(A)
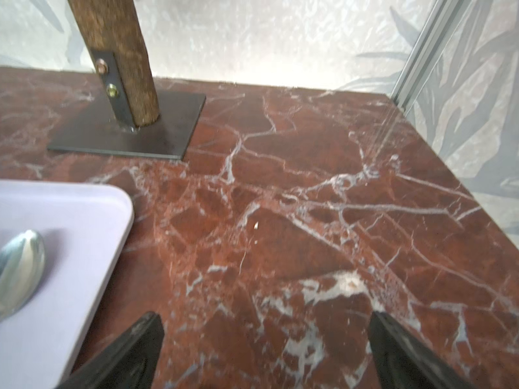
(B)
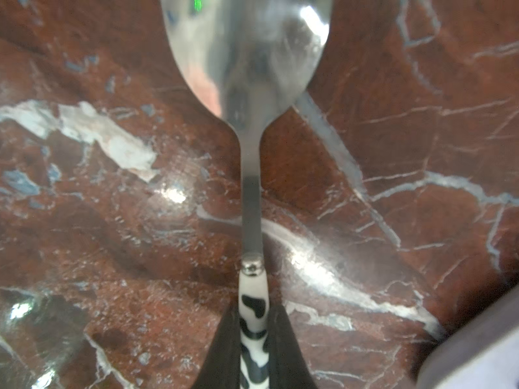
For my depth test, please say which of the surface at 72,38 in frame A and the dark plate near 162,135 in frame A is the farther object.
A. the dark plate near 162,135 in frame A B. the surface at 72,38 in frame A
B
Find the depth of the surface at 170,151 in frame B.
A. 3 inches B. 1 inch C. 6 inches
A
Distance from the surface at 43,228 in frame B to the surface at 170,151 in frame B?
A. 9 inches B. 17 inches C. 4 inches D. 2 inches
D
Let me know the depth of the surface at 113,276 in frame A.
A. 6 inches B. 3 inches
A
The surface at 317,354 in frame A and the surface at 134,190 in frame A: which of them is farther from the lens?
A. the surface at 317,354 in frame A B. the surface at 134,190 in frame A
B
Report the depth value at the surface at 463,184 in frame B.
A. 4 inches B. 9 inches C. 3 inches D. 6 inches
C
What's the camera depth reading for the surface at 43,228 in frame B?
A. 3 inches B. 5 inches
A
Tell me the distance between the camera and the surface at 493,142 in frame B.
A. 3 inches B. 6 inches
A
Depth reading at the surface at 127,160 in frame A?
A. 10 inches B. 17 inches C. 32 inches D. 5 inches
A
